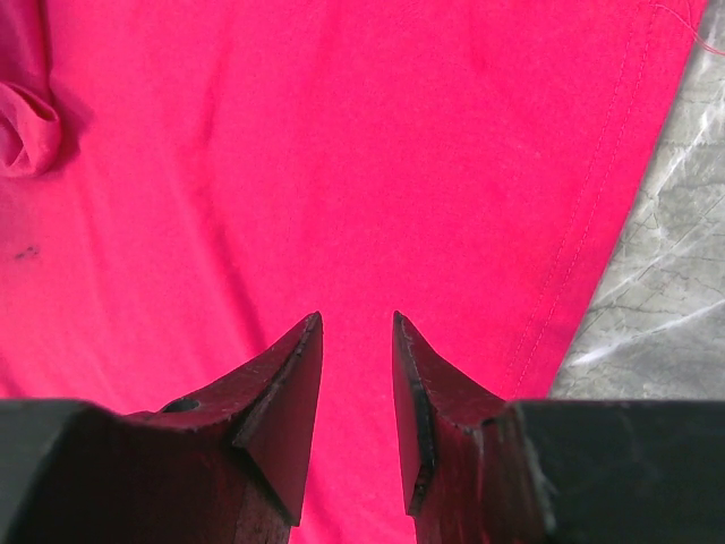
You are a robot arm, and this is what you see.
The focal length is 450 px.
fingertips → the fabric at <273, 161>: 12.8 cm
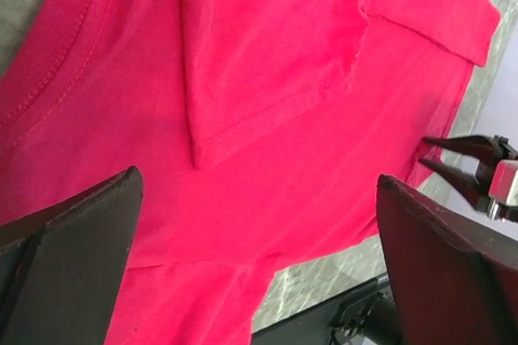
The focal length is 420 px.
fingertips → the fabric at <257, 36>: 13.9 cm
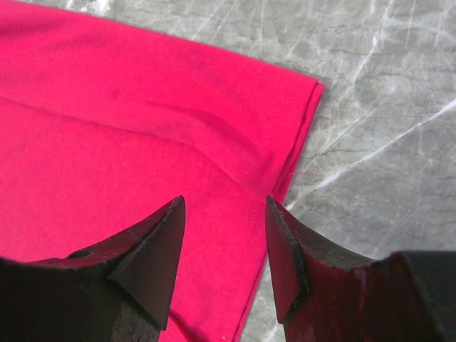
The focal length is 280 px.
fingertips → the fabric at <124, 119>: 12.6 cm
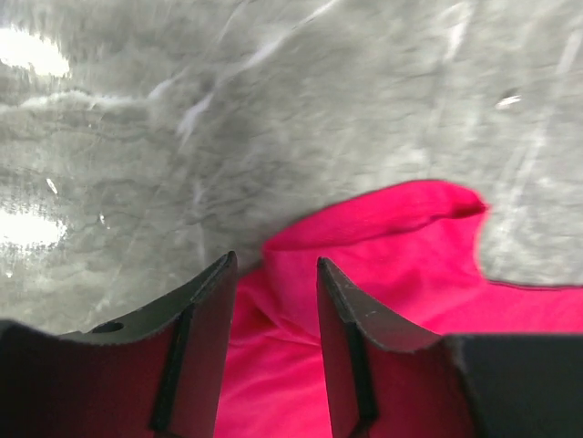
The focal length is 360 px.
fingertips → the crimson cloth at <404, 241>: 9.9 cm
